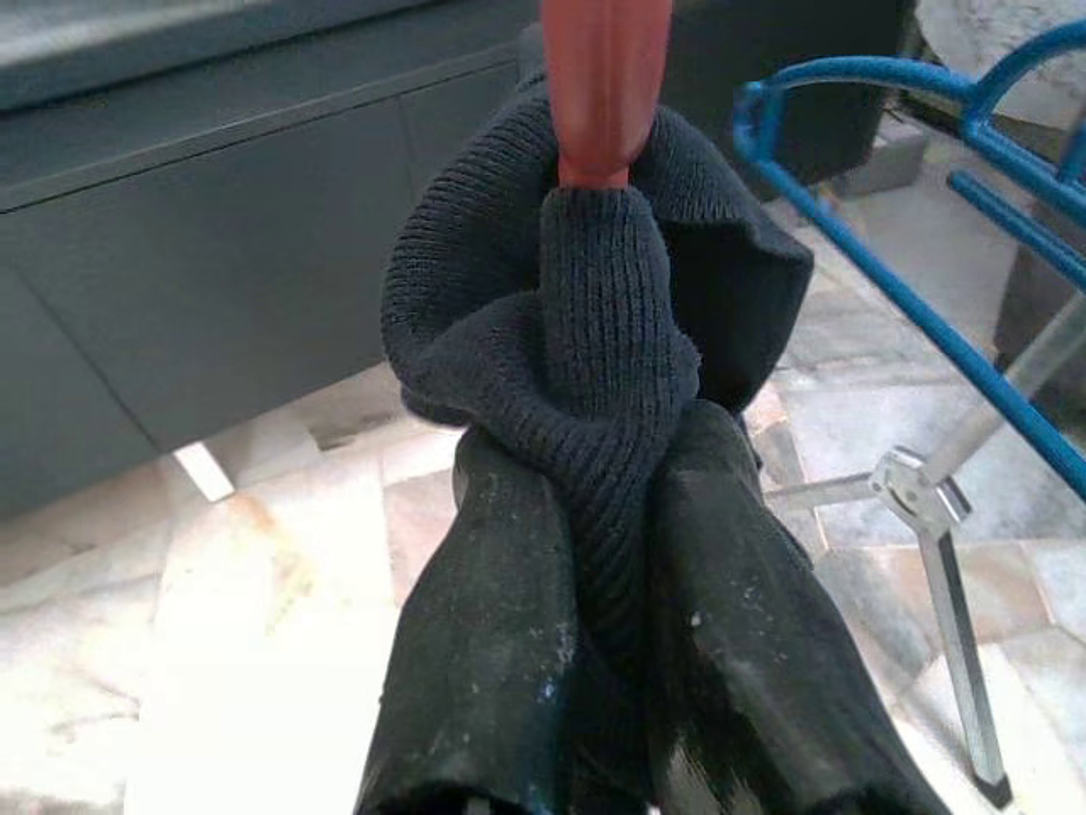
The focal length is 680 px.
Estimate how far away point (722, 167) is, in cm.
8.9
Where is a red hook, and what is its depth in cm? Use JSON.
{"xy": [604, 46], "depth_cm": 6.1}
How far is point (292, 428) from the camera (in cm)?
103.9
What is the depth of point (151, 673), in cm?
80.3
